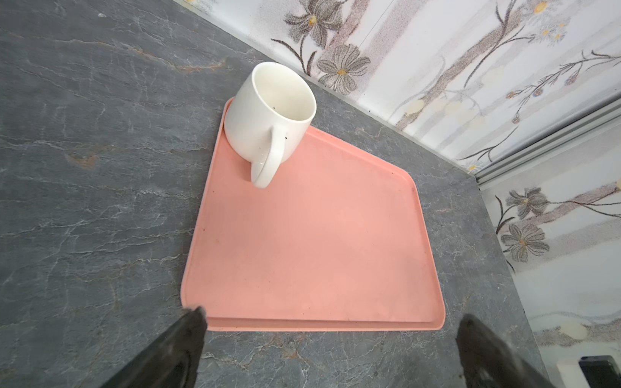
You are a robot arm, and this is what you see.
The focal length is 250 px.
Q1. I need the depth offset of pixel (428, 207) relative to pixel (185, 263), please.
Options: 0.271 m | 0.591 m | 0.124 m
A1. 0.271 m

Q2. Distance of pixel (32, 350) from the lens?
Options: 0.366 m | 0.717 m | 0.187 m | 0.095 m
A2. 0.187 m

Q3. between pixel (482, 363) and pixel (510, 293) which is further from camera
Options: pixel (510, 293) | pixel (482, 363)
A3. pixel (510, 293)

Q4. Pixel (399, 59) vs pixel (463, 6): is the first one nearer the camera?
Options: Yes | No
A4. No

